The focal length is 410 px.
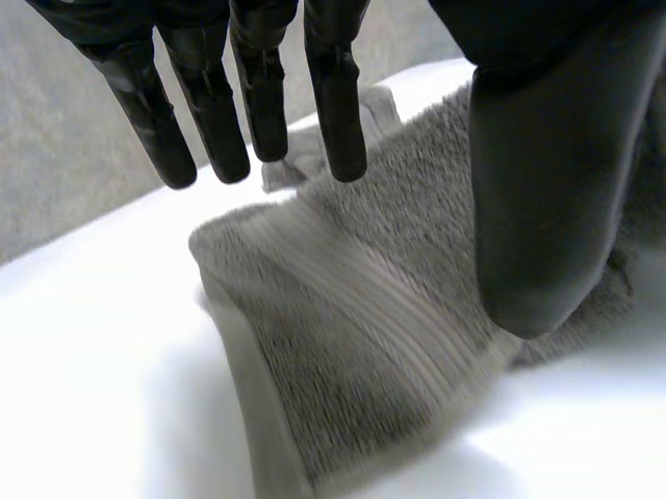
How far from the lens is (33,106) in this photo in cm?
52.6

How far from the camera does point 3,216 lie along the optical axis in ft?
1.735

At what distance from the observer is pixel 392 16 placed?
0.902m

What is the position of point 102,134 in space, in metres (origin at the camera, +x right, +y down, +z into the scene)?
(-0.333, -0.171, 0.584)

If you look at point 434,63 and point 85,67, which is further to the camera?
point 434,63

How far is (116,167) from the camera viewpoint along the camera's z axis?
60.4cm

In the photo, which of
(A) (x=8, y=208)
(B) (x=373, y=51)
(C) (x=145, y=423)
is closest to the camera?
(C) (x=145, y=423)

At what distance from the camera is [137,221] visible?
52.0 centimetres

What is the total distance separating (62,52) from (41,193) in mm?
190

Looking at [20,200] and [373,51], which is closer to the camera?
[20,200]

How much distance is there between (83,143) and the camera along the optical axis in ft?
1.875

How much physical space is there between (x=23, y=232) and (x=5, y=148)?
11.0 centimetres

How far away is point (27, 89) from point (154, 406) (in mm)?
519

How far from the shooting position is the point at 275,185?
468mm

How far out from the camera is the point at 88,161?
1.901ft

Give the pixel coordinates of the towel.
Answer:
(364, 333)

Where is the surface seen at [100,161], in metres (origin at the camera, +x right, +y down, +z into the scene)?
(-0.339, -0.133, 0.589)

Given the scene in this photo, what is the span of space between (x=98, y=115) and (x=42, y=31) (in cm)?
11.2
